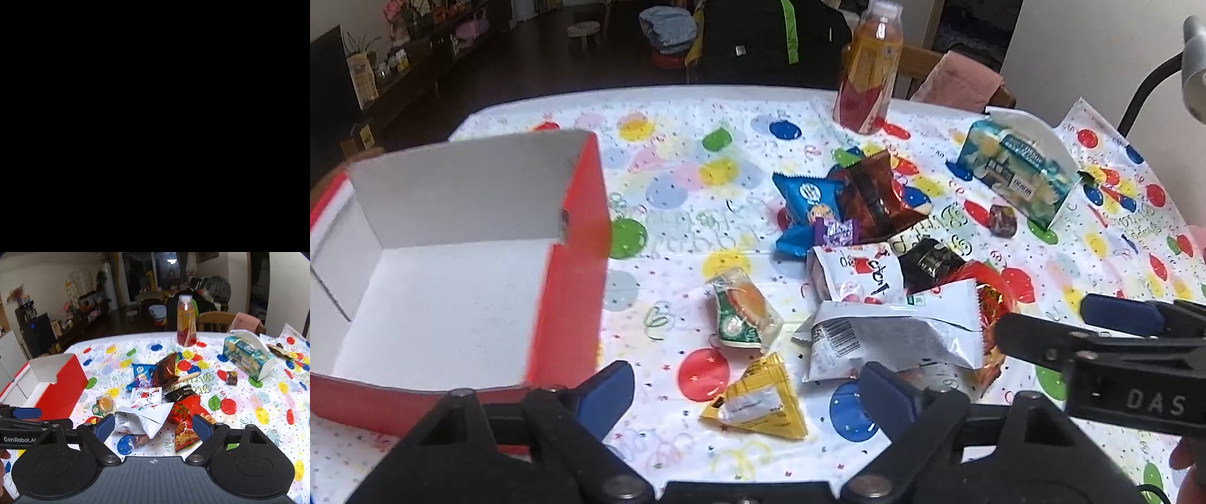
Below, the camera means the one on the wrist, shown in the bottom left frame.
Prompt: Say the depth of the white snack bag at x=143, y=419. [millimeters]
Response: I'd estimate 227 mm.

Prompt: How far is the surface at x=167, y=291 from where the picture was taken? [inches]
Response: About 140.7 in from the camera.

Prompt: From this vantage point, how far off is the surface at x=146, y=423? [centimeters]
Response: About 22.1 cm.

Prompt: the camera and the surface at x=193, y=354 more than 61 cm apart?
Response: nope

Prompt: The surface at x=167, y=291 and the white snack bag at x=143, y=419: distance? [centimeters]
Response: My estimate is 427.9 cm.

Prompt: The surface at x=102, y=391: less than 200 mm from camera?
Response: nope

